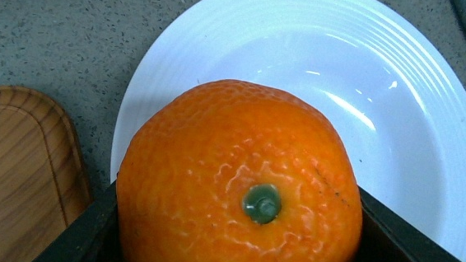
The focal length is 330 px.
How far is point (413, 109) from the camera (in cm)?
19.8
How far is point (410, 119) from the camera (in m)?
0.20
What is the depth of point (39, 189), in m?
0.16
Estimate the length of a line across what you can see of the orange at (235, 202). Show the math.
Real size ≈ 6.0 cm
Endpoints: (118, 211), (358, 194)
Size in pixels = √((358 − 118)² + (211 − 194)²) = 241 px
